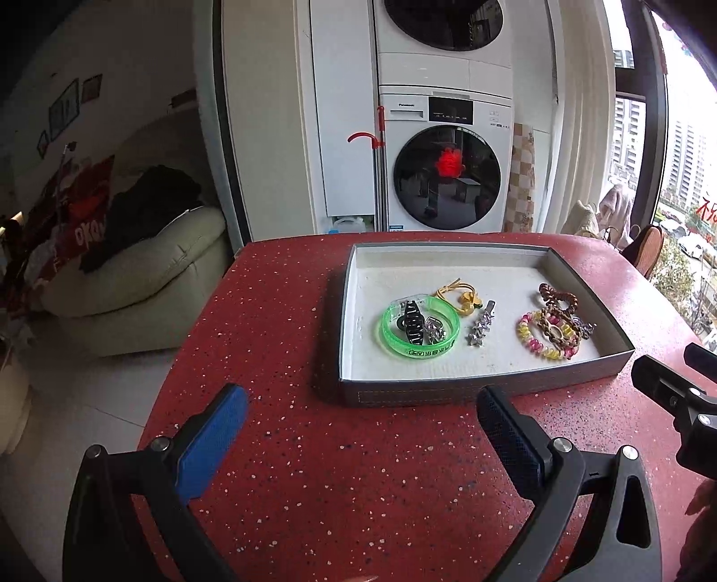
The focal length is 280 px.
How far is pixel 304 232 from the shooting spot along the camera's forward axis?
0.98 meters

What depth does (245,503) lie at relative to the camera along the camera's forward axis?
0.14 meters

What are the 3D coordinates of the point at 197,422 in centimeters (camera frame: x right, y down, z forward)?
(-5.5, 3.9, 7.5)

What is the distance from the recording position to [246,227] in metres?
0.98

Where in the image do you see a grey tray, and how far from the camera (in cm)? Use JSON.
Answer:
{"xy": [448, 392], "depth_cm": 19.0}

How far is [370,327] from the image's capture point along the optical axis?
0.28m

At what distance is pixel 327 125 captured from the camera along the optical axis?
98.5 centimetres

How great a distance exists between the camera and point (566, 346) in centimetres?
21.3

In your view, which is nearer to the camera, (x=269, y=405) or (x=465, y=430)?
(x=465, y=430)

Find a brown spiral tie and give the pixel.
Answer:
(557,298)

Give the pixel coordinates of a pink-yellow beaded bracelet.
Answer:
[544,347]

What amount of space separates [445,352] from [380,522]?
155mm

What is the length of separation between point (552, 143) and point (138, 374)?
232.6cm

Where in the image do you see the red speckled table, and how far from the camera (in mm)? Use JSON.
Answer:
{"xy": [359, 470], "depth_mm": 166}

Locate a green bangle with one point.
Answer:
[394, 343]

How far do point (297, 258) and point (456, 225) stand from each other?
3.377 ft

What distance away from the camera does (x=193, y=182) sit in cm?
100.9

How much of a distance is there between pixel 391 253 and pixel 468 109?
1.01 meters

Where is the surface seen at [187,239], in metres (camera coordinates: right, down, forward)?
(-0.539, -0.206, 0.715)

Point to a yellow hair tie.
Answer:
[461,298]

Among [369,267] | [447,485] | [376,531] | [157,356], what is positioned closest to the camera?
[376,531]

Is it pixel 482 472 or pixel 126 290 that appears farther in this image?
pixel 126 290

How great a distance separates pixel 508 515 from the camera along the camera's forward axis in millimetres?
124
